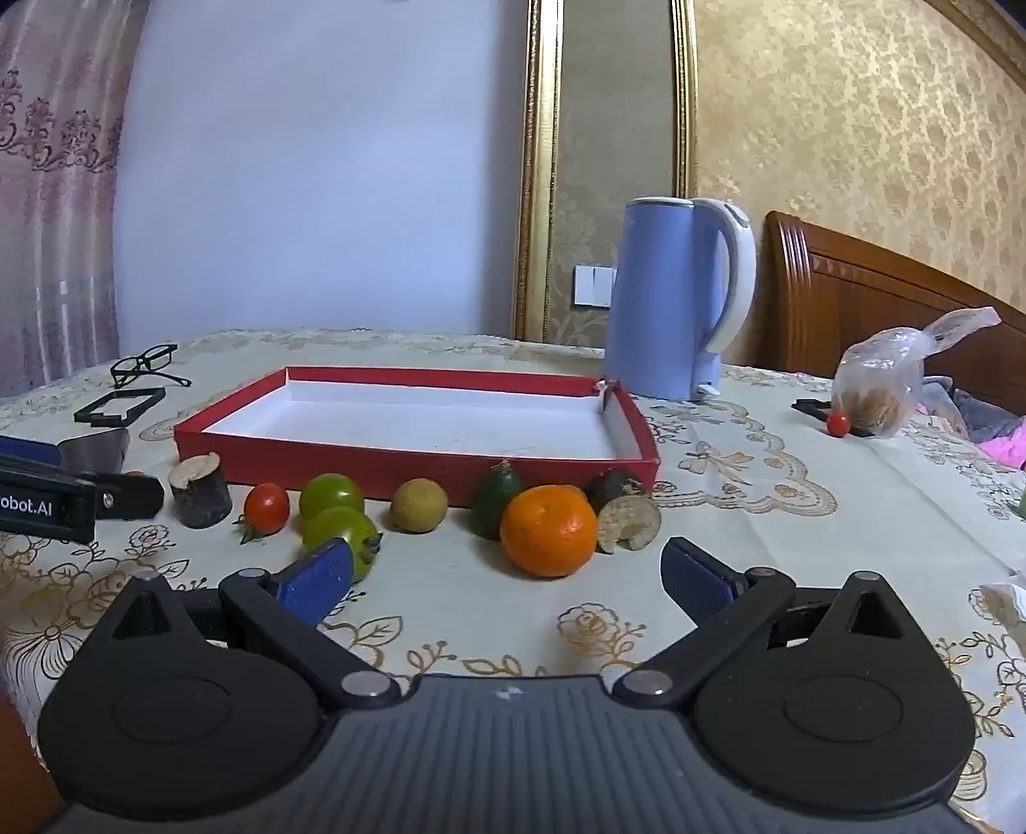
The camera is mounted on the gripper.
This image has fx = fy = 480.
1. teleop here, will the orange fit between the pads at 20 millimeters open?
No.
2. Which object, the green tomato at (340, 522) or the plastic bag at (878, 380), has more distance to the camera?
The plastic bag.
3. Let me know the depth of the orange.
About 206 millimeters.
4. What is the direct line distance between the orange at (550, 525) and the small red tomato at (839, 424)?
About 398 millimeters.
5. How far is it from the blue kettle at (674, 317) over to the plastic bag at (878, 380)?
About 244 millimeters.
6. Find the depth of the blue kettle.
About 500 millimeters.
